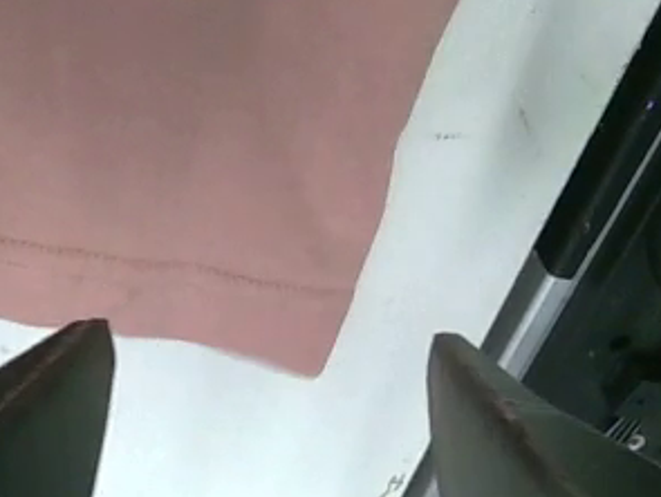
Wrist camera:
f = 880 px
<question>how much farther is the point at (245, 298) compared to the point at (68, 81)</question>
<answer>4.5 cm</answer>
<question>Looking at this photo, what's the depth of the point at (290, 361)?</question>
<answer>24.4 cm</answer>
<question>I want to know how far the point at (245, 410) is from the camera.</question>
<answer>25.4 cm</answer>
